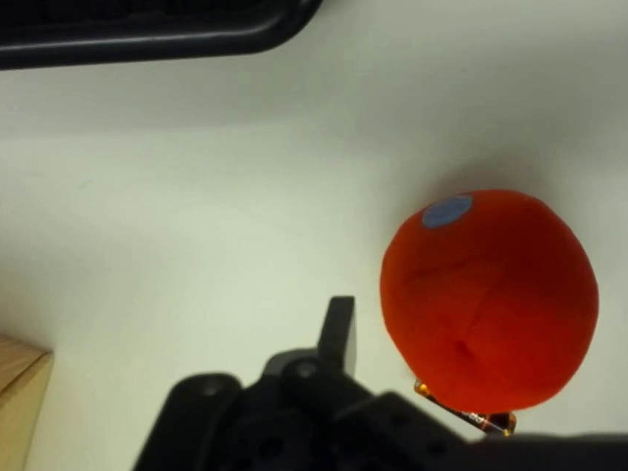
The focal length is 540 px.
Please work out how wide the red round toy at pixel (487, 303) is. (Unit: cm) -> 7.4 centimeters
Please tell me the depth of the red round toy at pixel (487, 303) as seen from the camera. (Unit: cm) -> 16.7 centimeters
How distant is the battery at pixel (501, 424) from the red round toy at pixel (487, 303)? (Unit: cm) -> 10.9 centimeters
